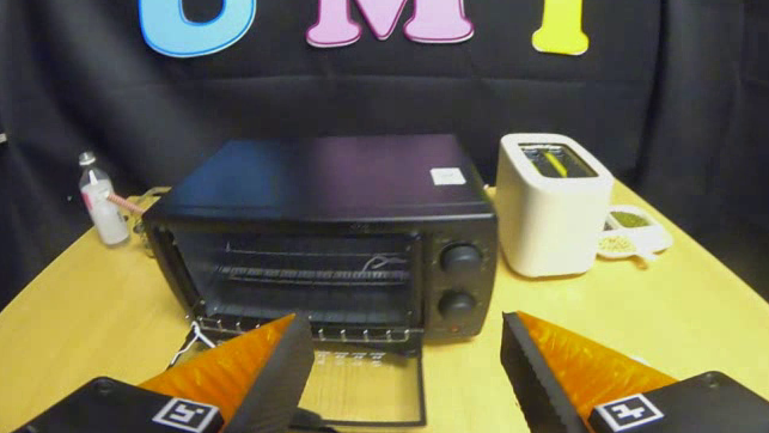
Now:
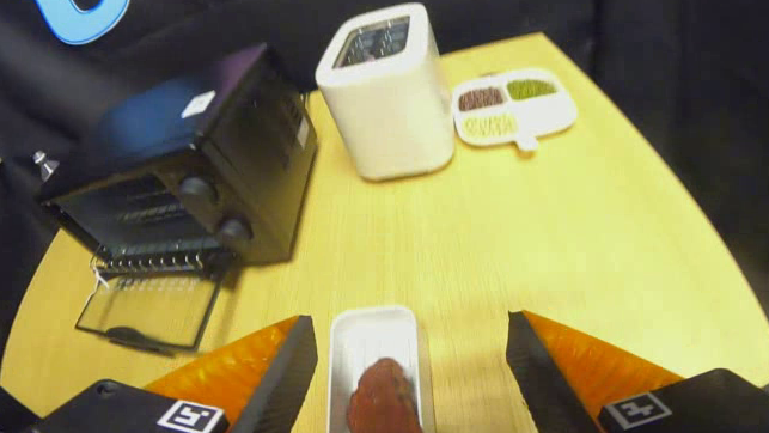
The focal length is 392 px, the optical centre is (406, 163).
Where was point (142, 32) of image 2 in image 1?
[239, 72]
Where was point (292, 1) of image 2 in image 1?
[411, 97]
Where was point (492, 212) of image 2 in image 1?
[637, 306]
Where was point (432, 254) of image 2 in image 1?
[607, 336]
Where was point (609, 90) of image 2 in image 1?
hidden
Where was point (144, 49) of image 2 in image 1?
[233, 90]
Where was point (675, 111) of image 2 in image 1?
hidden
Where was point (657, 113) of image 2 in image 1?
hidden
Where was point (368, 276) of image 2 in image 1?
hidden
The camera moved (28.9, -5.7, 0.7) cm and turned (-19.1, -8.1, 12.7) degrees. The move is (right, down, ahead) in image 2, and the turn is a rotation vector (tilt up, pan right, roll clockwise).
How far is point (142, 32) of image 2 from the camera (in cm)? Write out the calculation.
Match in image 1: (239, 72)
Lens distortion: too large to triangulate
Depth ~ 69.6 cm
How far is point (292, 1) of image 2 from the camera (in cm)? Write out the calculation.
Match in image 1: (411, 97)
Lens distortion: too large to triangulate
Depth ~ 72.4 cm
